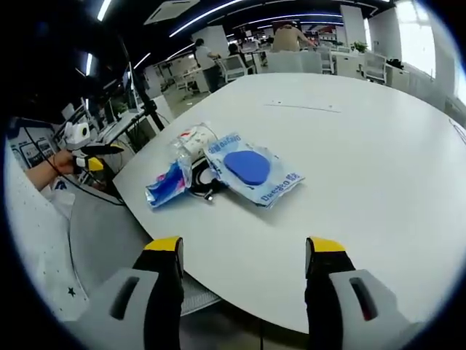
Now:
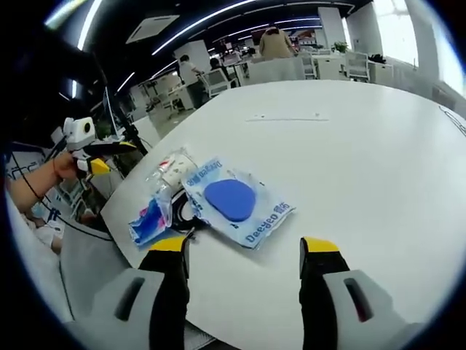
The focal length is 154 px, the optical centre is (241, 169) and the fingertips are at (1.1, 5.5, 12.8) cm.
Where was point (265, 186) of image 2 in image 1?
[279, 159]
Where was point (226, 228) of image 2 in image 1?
[243, 189]
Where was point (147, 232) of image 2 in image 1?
[164, 195]
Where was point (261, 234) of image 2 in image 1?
[275, 195]
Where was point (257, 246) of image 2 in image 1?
[270, 204]
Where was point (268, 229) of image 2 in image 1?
[281, 191]
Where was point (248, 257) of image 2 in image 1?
[261, 216]
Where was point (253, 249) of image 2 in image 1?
[267, 206]
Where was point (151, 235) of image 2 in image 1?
[168, 197]
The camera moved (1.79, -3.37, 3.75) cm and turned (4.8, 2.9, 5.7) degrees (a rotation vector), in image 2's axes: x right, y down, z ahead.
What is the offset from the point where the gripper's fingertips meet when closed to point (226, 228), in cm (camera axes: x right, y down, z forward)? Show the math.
Match in image 1: (243, 189)
Lens distortion: too large to triangulate
Depth ≈ 22.3 cm
Right of the camera ≈ -2.3 cm
Down from the camera ≈ 9.0 cm
From the fingertips = (right, down, depth) - fingertips = (-2.3, 9.0, 22.3) - (1.1, 5.5, 12.8) = (-3.4, 3.5, 9.5) cm
Would the fingertips close on that exact spot? no
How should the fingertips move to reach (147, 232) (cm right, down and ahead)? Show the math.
Match in image 1: (164, 195)
Lens distortion: too large to triangulate
Depth ≈ 26.3 cm
Right of the camera ≈ -20.0 cm
Down from the camera ≈ 13.5 cm
From the fingertips = (right, down, depth) - fingertips = (-20.0, 13.5, 26.3) - (1.1, 5.5, 12.8) = (-21.1, 8.0, 13.5) cm
Would the fingertips close on that exact spot? no
